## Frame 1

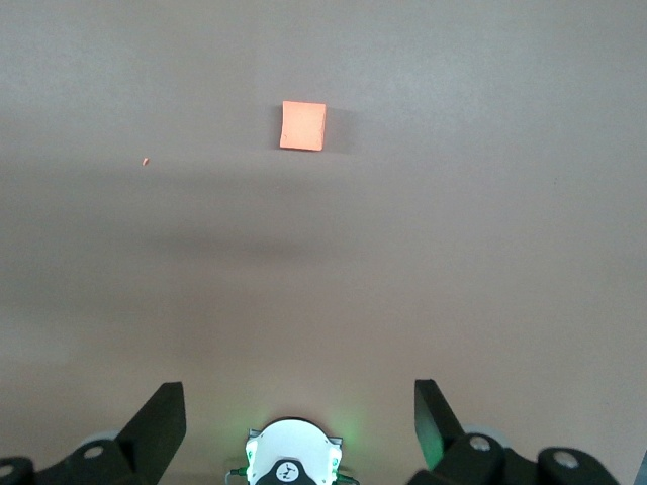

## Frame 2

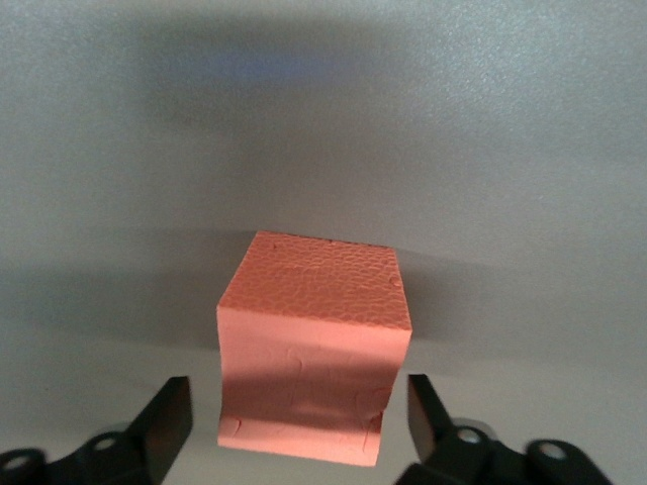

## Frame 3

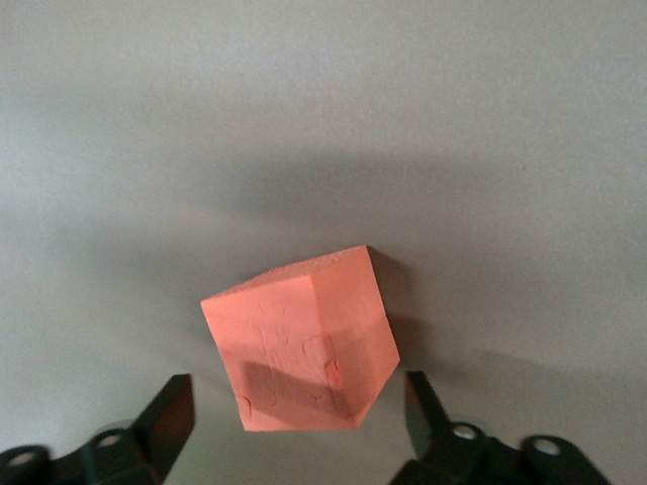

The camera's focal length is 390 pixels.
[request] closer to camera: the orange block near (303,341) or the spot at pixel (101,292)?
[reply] the orange block near (303,341)
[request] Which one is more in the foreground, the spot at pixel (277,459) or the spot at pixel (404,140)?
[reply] the spot at pixel (404,140)
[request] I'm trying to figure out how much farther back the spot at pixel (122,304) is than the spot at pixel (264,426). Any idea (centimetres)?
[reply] approx. 11.8 cm
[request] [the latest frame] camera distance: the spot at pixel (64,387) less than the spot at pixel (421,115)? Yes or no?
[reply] no
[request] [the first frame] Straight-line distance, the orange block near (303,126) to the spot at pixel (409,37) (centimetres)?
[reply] approx. 20.2 cm
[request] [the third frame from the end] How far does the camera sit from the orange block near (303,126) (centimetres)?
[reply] approx. 54.7 cm
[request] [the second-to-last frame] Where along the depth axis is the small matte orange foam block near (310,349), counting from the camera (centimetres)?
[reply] approx. 12.5 cm
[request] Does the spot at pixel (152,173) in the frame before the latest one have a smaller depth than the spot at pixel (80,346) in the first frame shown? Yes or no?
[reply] yes
